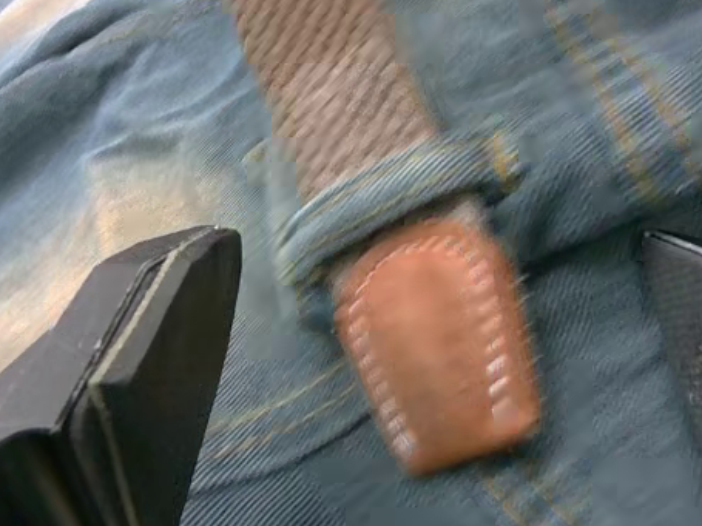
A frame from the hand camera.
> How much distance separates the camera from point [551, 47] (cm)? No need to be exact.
11 cm
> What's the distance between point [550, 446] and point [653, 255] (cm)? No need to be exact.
3 cm
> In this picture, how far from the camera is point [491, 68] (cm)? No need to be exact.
11 cm
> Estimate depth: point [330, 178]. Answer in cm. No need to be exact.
10 cm
